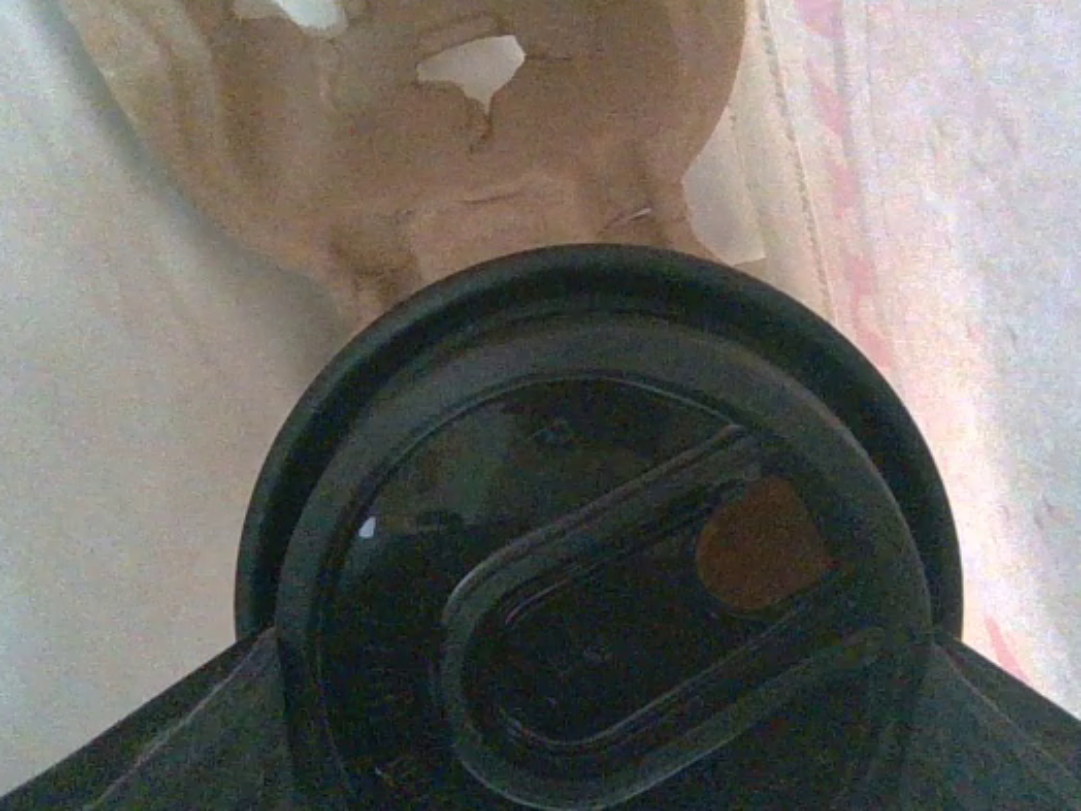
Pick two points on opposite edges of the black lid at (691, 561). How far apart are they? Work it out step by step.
Actual size ~ 8.5 cm
Opposite edges: (242, 561), (954, 561)
Size in the image = 954 - 242 = 712 px
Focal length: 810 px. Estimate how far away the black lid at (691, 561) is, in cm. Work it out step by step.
Depth = focal length * actual size / size in the image = 810 * 8.5 / 712 = 9.7 cm
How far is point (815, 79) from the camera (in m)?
0.15
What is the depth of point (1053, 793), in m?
0.06
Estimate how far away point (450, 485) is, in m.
0.09
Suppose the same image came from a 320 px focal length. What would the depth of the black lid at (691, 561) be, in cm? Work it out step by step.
Depth = focal length * actual size / size in the image = 320 * 8.5 / 712 = 3.8 cm
